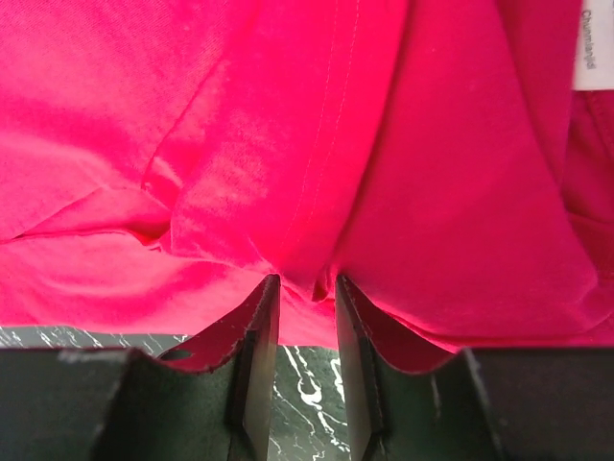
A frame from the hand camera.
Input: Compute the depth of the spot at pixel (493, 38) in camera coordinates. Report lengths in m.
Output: 0.101 metres
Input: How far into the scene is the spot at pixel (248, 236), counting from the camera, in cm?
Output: 17.2 centimetres
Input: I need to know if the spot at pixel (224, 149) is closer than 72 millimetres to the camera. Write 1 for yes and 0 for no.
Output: 0
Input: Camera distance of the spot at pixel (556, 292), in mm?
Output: 130 millimetres
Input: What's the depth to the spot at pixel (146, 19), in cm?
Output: 15.2 centimetres
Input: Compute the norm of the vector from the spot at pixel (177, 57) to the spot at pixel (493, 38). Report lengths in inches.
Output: 4.8 inches
